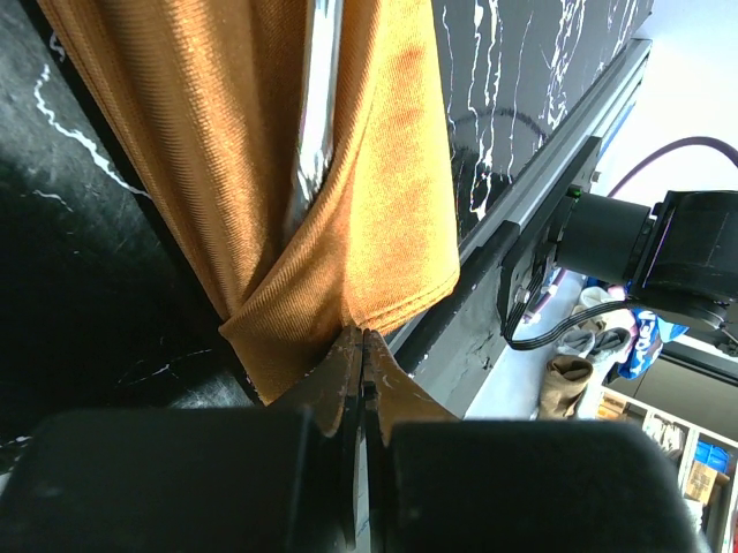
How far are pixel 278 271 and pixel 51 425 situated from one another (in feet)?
0.265

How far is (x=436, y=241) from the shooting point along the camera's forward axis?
0.155 m

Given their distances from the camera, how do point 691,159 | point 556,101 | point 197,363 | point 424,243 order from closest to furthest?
point 197,363, point 424,243, point 556,101, point 691,159

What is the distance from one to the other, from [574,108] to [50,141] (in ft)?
1.138

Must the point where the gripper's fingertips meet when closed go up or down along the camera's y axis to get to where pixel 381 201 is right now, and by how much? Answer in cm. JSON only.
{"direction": "up", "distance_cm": 4.4}

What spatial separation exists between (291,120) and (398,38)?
4.0 cm

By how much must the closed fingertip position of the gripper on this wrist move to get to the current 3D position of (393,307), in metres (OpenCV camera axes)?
(0.010, -0.010, 0.008)

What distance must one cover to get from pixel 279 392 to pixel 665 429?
3984mm

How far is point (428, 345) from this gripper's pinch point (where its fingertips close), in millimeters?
100

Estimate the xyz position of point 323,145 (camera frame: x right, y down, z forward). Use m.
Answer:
(-0.012, -0.034, 0.114)

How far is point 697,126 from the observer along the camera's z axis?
1.769 feet

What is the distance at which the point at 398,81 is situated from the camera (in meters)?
0.128

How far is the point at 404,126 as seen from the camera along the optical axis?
0.134 meters

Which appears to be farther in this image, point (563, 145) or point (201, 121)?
point (563, 145)

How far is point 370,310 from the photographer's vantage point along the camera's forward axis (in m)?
0.153

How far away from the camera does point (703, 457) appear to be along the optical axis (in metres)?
3.063

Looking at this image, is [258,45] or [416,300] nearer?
[258,45]

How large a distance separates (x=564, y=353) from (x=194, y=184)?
0.644 meters

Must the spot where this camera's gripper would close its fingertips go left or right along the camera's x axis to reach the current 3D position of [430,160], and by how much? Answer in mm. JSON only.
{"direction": "right", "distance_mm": 21}

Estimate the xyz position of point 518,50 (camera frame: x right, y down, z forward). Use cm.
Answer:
(7.0, -10.9, 21.0)

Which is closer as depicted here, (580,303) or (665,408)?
(580,303)

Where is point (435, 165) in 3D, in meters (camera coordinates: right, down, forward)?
(0.021, -0.037, 0.144)

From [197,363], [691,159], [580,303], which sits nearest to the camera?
[197,363]

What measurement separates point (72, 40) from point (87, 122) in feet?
0.040

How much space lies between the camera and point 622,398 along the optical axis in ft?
11.682

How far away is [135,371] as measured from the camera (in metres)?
0.097

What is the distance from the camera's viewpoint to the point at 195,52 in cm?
7.8
